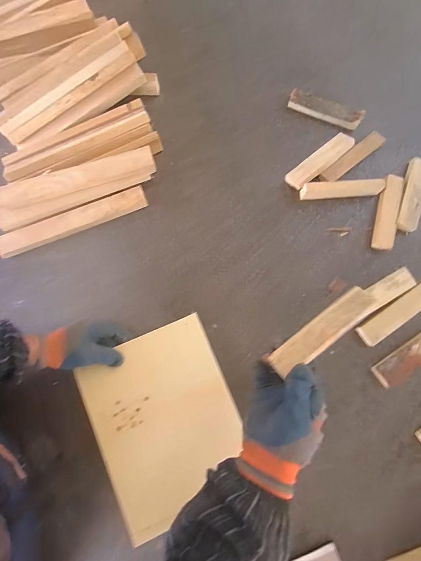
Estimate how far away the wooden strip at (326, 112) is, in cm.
63.2
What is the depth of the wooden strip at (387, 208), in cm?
58.7
